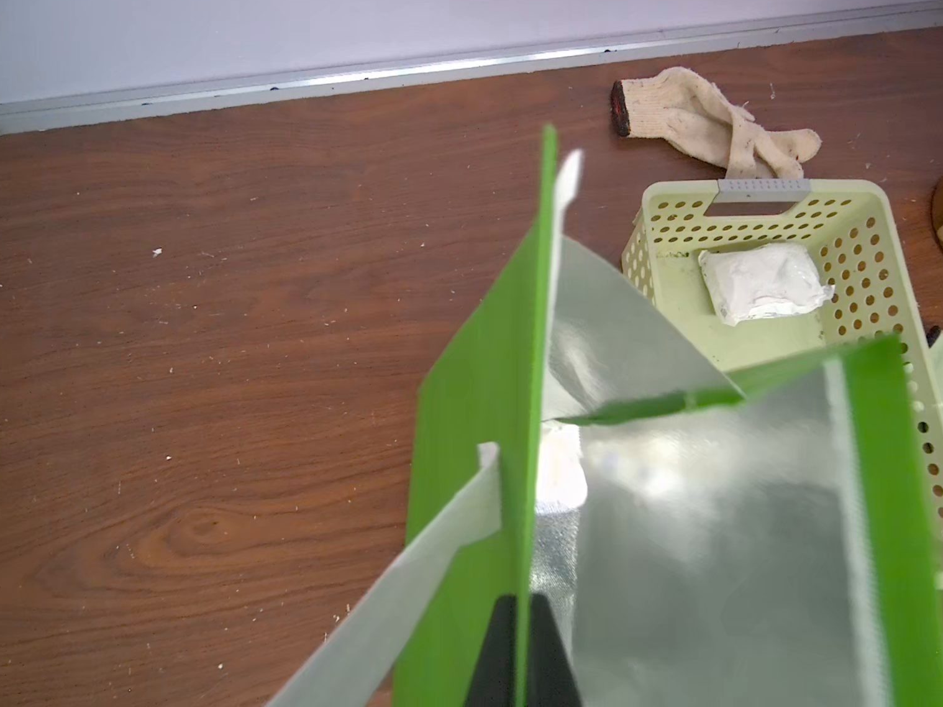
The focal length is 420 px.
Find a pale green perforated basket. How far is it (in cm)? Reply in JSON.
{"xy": [868, 244], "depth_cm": 35.4}
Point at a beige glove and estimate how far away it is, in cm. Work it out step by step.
Location: (706, 122)
Edges: (612, 87), (808, 160)
Apparent span = sqrt((808 - 612)^2 + (160 - 87)^2) = 209 px
Actual span: about 21.5 cm
Distance from the camera = focal length * actual span / apparent span = 420 * 21.5 / 209 = 43.2 cm
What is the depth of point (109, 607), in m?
0.318
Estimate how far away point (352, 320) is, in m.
0.380
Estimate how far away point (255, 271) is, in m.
0.384
